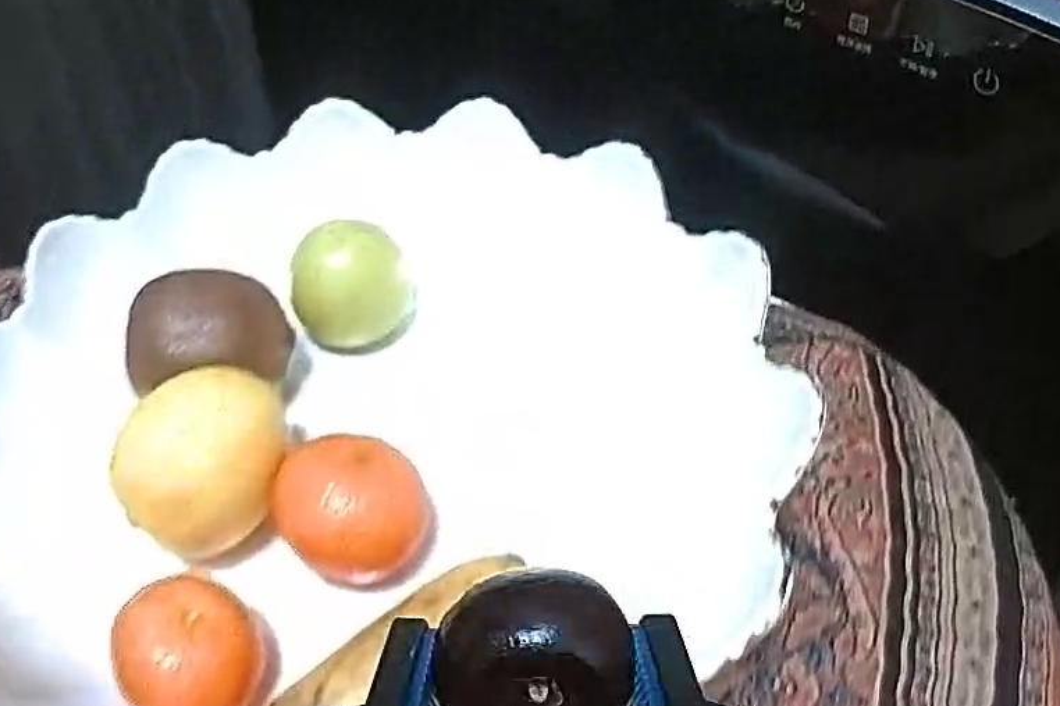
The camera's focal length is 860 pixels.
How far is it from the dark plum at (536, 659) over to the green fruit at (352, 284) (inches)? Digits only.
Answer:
8.7
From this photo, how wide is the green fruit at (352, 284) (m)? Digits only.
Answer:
0.046
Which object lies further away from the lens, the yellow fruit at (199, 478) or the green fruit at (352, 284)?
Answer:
green fruit
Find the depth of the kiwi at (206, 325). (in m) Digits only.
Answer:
0.277
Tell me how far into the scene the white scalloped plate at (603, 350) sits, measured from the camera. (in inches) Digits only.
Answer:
11.9
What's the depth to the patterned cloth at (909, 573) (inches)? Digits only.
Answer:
10.5
